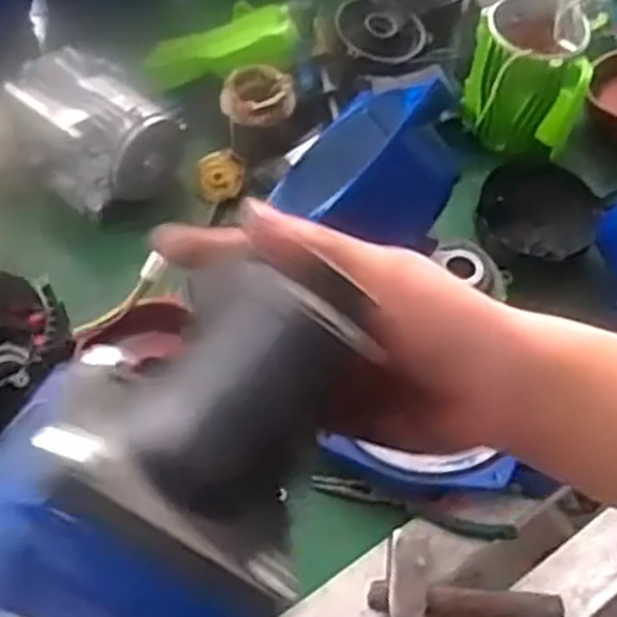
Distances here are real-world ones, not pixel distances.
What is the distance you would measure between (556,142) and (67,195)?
0.59 meters

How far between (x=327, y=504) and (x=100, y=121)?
1.539 feet

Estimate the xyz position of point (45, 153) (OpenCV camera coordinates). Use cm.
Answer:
(-30.9, -18.2, 101.9)

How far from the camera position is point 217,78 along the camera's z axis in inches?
41.97

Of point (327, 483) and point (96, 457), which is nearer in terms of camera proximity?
point (96, 457)

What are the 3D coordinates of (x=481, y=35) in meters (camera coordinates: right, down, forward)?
(0.207, -0.326, 1.028)

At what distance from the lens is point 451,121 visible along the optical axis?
1079mm

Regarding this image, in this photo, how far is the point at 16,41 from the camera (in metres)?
1.18

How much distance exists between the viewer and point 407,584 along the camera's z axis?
2.461 ft

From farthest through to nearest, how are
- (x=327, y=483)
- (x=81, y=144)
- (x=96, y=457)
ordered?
(x=81, y=144), (x=327, y=483), (x=96, y=457)

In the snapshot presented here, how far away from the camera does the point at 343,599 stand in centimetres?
77.5

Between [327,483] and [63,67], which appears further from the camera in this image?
[63,67]

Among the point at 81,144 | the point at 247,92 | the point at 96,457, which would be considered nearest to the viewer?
the point at 96,457

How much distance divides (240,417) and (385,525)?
1.827 feet

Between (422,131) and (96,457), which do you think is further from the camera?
(422,131)

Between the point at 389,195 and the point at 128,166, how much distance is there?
295 mm

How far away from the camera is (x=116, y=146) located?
927mm

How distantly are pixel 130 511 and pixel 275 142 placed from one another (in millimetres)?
817

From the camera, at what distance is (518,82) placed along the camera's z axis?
1.00 metres

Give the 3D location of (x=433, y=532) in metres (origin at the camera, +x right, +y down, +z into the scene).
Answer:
(0.117, 0.208, 0.796)

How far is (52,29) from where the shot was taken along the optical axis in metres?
1.17

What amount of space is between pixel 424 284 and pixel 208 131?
2.656 feet

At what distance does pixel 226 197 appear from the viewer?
1.04 m
